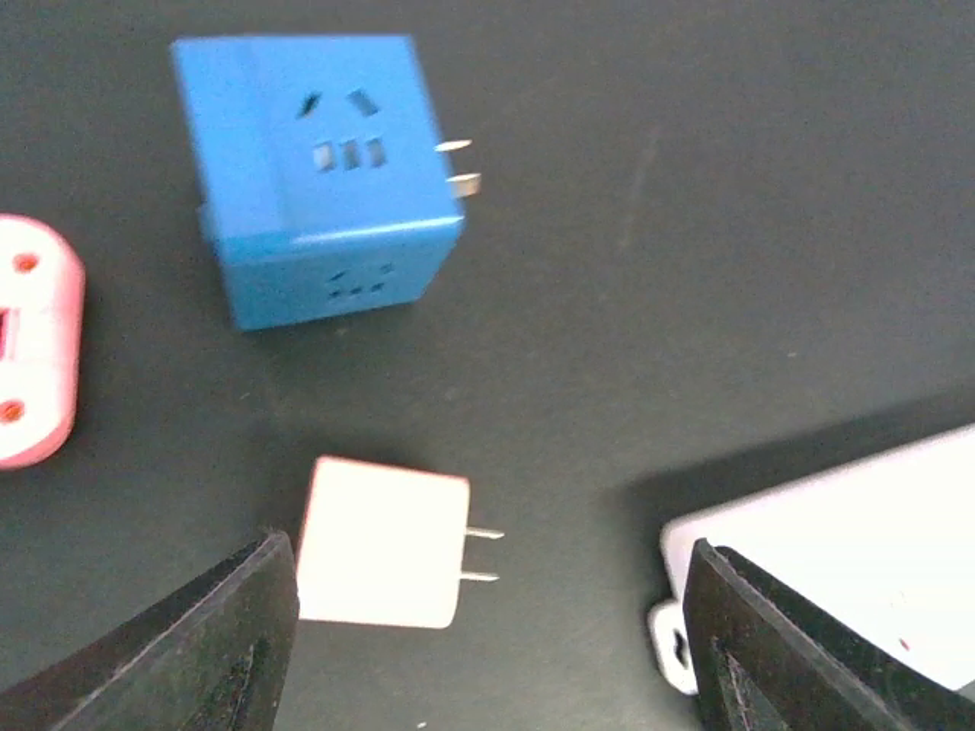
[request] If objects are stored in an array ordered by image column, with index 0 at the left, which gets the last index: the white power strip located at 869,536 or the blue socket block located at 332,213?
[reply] The white power strip
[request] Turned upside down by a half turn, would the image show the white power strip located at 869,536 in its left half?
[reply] Yes
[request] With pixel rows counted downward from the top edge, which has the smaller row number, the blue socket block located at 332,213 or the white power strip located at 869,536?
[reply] The blue socket block
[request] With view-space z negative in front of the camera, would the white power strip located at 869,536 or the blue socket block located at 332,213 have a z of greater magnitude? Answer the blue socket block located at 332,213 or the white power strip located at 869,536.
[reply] The white power strip
